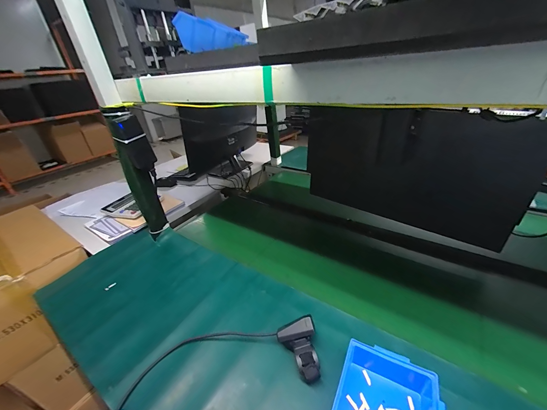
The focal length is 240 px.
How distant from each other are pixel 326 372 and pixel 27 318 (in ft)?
2.540

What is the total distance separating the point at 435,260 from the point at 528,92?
1.717 ft

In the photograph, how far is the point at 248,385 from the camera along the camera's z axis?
1.326 ft

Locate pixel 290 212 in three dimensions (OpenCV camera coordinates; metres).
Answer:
(0.064, 0.028, 0.905)

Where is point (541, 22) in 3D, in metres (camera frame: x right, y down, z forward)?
(0.167, -0.114, 0.148)

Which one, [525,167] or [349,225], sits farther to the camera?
[349,225]

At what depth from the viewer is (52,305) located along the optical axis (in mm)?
586

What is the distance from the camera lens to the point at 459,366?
1.311ft

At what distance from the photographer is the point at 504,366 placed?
40.8cm

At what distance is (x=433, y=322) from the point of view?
1.625 feet

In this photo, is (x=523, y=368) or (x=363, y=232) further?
(x=363, y=232)

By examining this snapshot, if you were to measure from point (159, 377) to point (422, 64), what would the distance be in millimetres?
604

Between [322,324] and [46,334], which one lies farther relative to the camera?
[46,334]

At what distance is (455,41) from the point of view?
17.5cm

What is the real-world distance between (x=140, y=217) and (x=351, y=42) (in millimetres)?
854

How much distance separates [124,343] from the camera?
48.5cm

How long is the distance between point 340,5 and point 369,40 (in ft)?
0.138

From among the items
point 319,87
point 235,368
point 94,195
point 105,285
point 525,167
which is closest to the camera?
point 319,87

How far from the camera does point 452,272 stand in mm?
585

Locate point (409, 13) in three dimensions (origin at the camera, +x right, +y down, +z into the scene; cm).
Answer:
(10.3, -14.5, 18.1)

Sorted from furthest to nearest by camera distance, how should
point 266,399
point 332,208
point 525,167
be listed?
1. point 332,208
2. point 525,167
3. point 266,399

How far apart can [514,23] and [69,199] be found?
1437 mm

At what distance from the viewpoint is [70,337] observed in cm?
50.6
